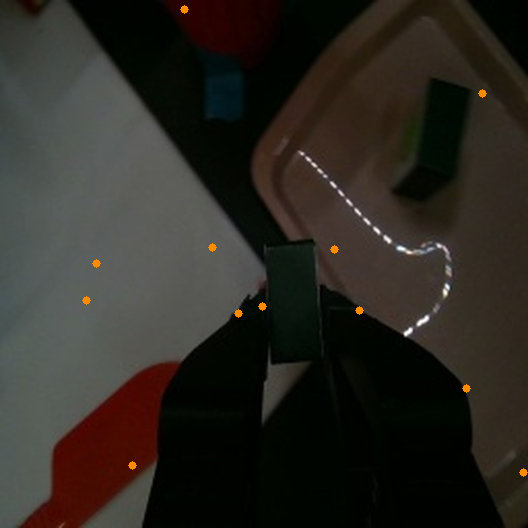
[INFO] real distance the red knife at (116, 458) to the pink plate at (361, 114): 21.1 centimetres
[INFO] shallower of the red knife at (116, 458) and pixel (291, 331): Pixel (291, 331)
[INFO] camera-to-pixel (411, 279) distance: 18.5 centimetres
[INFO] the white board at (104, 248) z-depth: 19.8 centimetres
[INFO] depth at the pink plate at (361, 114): 19.2 centimetres
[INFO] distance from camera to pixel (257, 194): 19.4 centimetres
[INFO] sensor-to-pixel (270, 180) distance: 18.7 centimetres
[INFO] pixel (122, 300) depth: 19.6 centimetres
